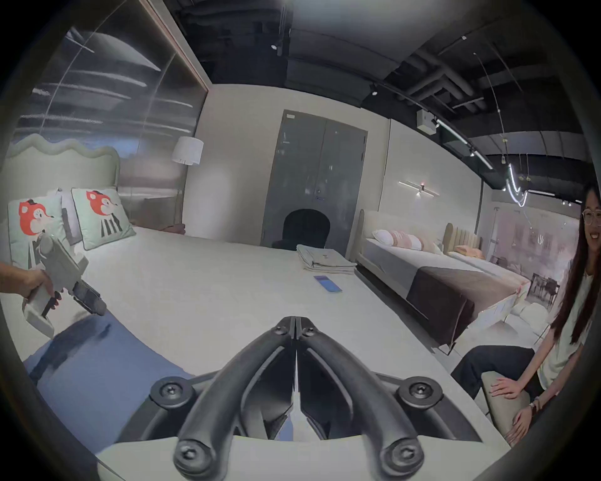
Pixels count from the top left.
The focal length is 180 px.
Need depth of the point at (344, 225) from the camera. Measure in meters. Answer: Estimated at 2.89 meters.
depth of the point at (378, 148)
Measure in meters. Answer: Maybe 2.64 meters.
Could you estimate how far the point at (417, 325) is from the camera? Measure in meters. Answer: It's 1.25 meters away.
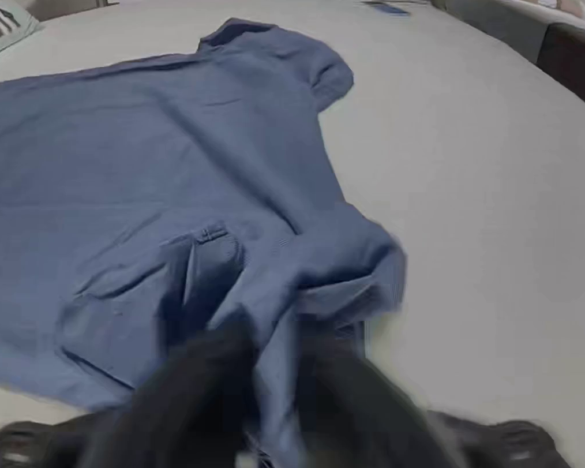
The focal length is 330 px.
Need depth of the point at (258, 188) from the camera. Measure in meters. Answer: Estimated at 0.21 meters.
depth of the point at (458, 363)
Measure in meters. Answer: Maybe 0.15 meters.
Could you estimate how far the point at (522, 97) is from the camera? Measure in meters. Answer: It's 0.35 meters away.
